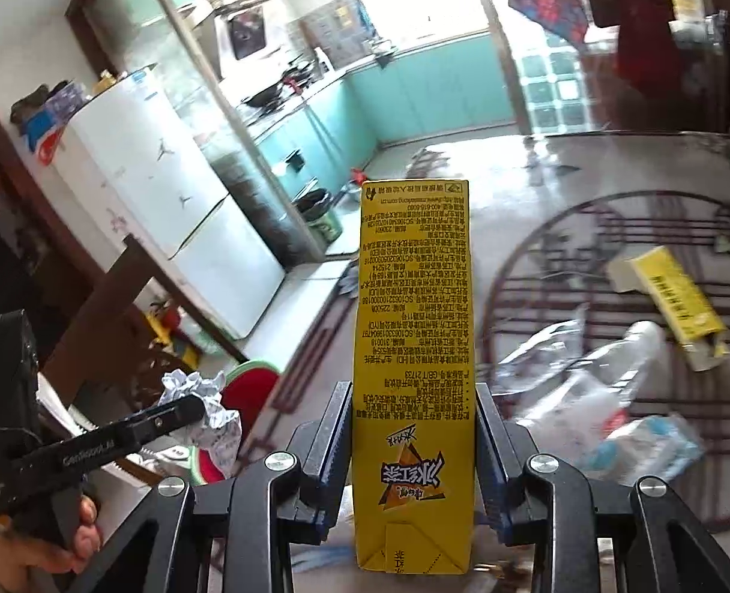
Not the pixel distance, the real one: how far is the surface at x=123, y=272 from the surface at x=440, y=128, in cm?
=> 254.6 centimeters
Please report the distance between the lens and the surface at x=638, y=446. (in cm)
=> 19.7 centimeters
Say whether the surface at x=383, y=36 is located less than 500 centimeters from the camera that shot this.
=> yes
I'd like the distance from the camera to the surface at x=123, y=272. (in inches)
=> 24.7 inches
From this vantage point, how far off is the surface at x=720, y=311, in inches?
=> 9.2 inches
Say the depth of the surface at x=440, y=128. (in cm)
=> 258.9 centimeters
